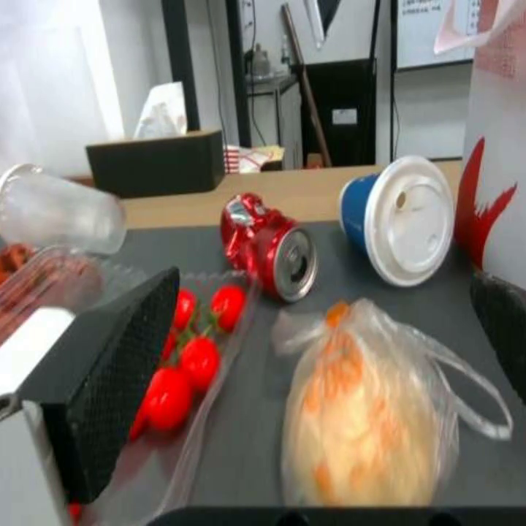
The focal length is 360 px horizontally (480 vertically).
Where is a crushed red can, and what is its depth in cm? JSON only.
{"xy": [267, 243], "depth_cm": 32.3}
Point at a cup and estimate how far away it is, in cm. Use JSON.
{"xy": [40, 209], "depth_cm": 44.1}
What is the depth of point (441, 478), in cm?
17.2
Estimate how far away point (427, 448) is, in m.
0.164
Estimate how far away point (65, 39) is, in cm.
65.0
